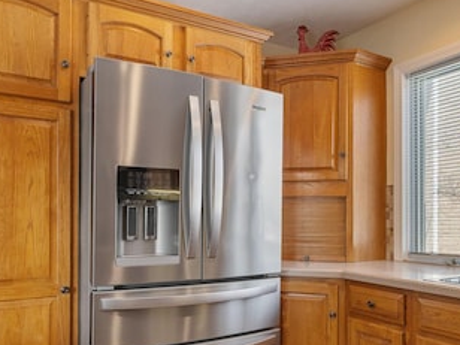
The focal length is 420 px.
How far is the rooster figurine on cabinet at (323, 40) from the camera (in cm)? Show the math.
Edge pixels: (296, 35), (339, 35)
Physical size ~ 28.3 cm
Apparent size = 339 - 296 = 43 px
Depth = focal length * physical size / apparent size = 420 * 28.3 / 43 = 276.4 cm
